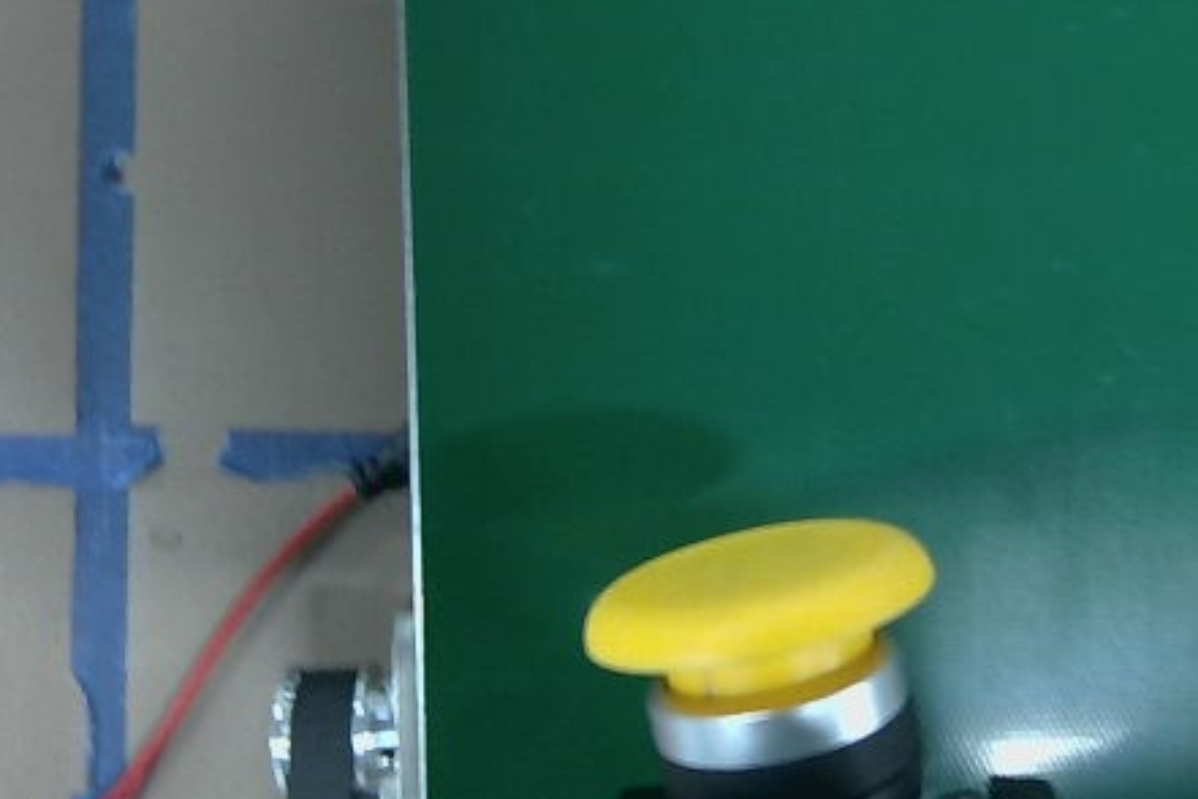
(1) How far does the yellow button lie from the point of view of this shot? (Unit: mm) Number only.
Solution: 134
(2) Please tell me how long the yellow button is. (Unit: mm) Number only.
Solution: 40
